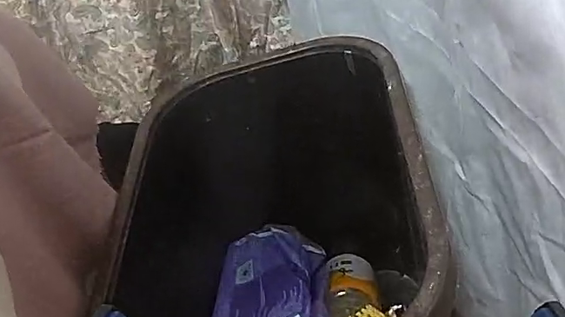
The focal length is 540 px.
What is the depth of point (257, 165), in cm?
51.0
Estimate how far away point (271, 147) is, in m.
0.50
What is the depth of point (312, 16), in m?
0.60
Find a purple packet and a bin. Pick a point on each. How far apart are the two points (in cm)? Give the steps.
Purple packet: pixel (264, 296), depth ≈ 44.4 cm
Bin: pixel (416, 166), depth ≈ 31.0 cm
Offset in the image plane ≈ 15.4 cm
Depth offset = 44.4 - 31.0 = 13.4 cm
Total distance = √(offset in the image plane² + depth offset²) = √(15.4² + 13.4²) = 20.4 cm
